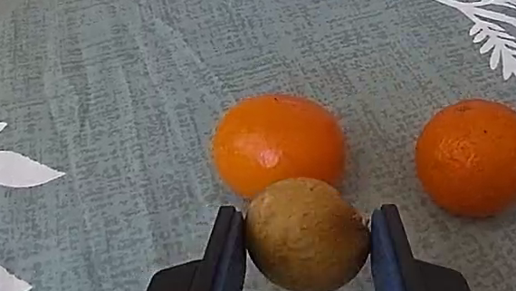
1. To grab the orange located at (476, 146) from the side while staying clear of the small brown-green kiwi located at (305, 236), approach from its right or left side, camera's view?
Right.
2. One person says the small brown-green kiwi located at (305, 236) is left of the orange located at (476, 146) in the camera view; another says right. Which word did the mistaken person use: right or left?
Right.
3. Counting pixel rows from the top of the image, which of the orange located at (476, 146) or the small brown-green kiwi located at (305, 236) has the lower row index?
The orange.
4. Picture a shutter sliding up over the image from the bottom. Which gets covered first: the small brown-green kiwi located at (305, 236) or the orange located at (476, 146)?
The small brown-green kiwi.
